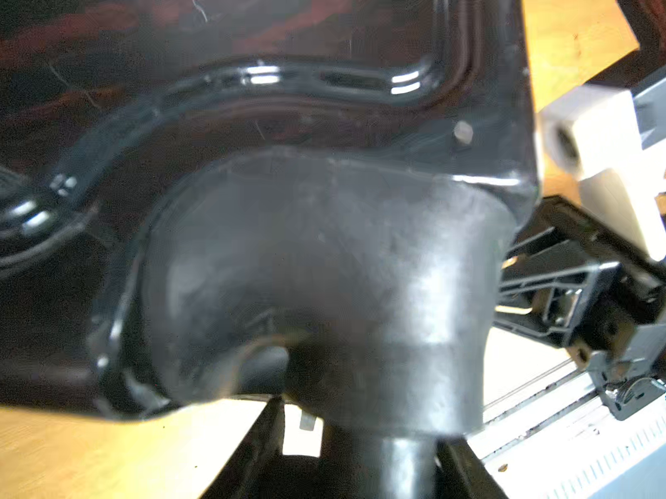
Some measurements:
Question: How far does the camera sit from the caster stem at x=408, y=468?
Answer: 59 millimetres

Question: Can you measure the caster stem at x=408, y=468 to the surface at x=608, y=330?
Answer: 172 millimetres

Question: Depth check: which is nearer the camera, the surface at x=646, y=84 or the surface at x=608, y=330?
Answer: the surface at x=646, y=84

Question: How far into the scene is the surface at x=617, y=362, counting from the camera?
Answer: 153 millimetres

